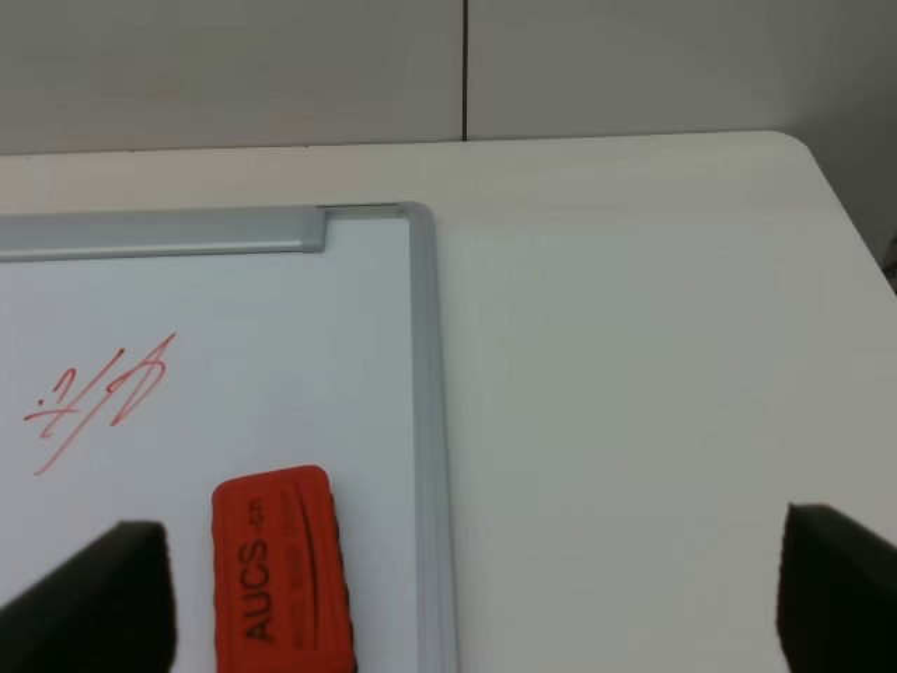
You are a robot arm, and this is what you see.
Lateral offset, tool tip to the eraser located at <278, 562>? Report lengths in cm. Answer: It comes to 7.1 centimeters to the left.
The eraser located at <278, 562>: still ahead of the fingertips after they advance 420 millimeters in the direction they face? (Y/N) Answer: N
